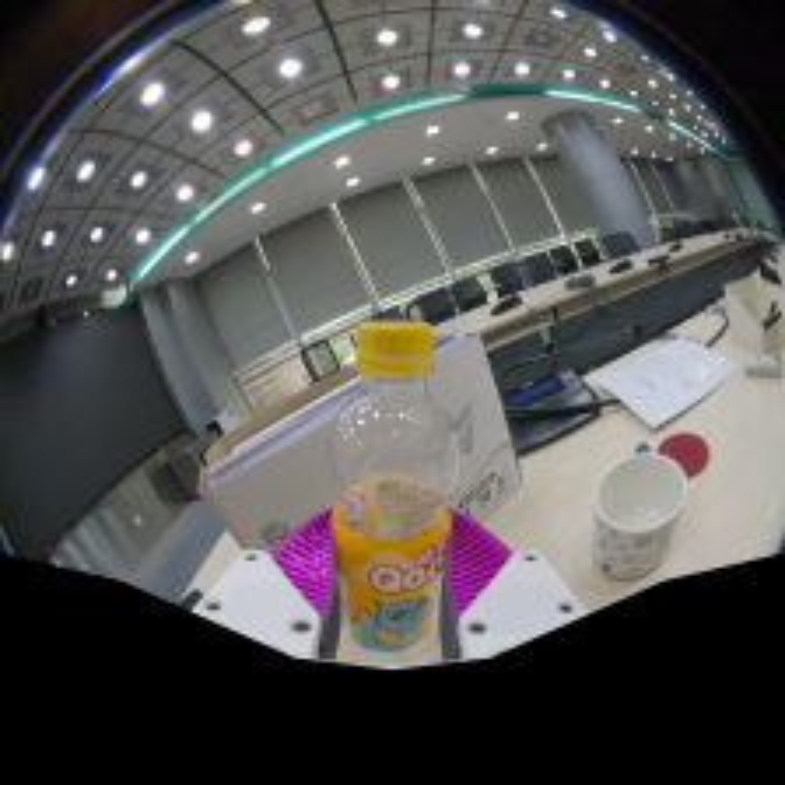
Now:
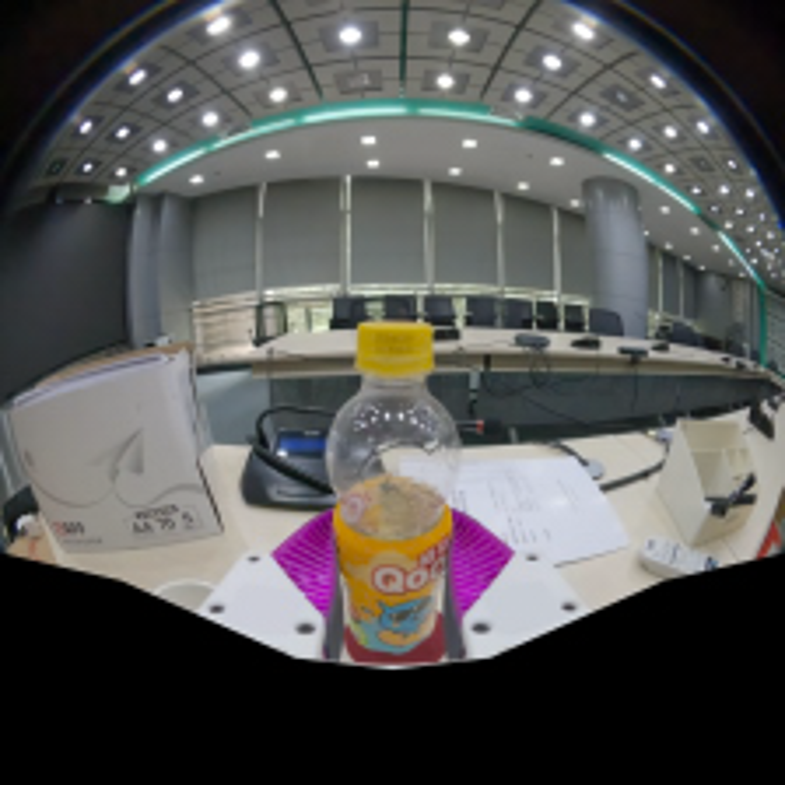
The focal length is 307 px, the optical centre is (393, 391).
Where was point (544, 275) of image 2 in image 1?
[546, 223]
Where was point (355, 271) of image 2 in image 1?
[379, 286]
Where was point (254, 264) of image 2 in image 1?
[281, 315]
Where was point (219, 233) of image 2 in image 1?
[234, 299]
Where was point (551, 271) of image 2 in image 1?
[550, 217]
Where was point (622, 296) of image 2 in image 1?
[620, 215]
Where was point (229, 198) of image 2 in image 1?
[229, 264]
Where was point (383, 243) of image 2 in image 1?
[393, 251]
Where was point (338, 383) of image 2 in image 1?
hidden
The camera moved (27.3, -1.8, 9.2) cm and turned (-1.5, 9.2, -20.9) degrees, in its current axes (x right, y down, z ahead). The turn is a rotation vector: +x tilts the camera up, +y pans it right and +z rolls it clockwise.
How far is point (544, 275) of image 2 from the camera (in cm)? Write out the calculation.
Match in image 1: (546, 223)
Lens distortion: too large to triangulate
Depth ~ 519.3 cm
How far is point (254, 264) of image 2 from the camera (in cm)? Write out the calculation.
Match in image 1: (281, 315)
Lens distortion: too large to triangulate
Depth ~ 426.7 cm
